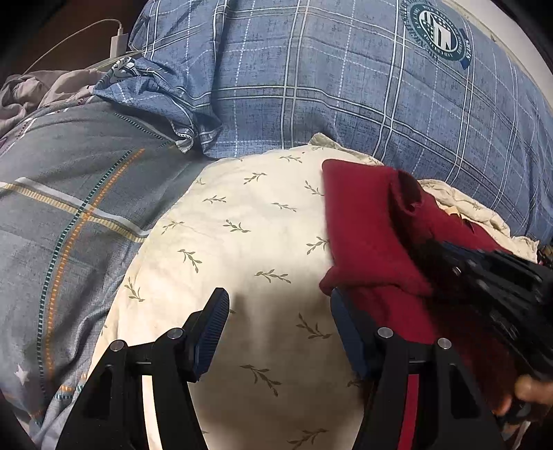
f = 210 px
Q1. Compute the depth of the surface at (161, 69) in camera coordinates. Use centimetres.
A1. 19.7

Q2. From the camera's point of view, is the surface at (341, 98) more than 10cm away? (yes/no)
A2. yes

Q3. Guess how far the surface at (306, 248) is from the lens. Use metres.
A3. 0.161

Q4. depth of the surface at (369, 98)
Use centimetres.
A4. 21.9

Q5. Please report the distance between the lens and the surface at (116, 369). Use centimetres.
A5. 4.9

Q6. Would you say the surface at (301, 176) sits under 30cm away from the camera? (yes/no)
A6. yes

